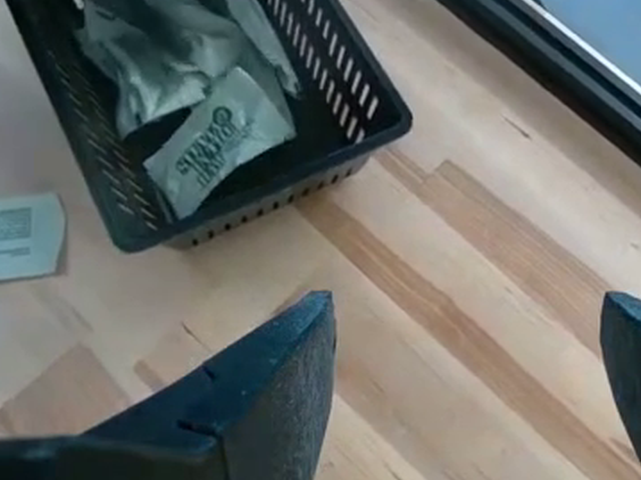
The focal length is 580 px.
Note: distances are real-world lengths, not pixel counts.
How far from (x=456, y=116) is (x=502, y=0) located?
71mm

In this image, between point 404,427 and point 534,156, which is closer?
point 404,427

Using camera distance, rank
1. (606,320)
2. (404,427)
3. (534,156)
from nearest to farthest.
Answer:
1. (606,320)
2. (404,427)
3. (534,156)

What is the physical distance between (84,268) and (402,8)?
200 millimetres

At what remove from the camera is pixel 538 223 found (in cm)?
26.2

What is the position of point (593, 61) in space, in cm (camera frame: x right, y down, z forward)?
(13.9, -9.2, 27.5)

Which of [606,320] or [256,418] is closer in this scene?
[256,418]

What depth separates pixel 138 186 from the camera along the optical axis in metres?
0.25

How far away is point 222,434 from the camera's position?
6.3 centimetres

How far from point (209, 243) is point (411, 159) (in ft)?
0.32

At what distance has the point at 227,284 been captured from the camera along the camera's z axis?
25.1cm

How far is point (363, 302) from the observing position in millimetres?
249

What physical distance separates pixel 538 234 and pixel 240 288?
0.14m

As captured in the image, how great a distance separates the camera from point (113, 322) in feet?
0.81

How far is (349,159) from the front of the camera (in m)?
0.21

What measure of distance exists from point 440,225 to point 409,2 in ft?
0.43

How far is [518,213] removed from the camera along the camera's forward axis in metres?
0.26

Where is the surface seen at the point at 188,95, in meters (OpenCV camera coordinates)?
(-0.055, -0.062, 0.258)

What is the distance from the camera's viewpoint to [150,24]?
26.1 centimetres

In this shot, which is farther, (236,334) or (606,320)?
(236,334)

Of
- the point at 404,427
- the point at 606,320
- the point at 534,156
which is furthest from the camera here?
the point at 534,156

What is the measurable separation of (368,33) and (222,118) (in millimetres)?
97

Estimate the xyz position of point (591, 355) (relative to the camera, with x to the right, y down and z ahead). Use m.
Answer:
(0.119, 0.051, 0.241)
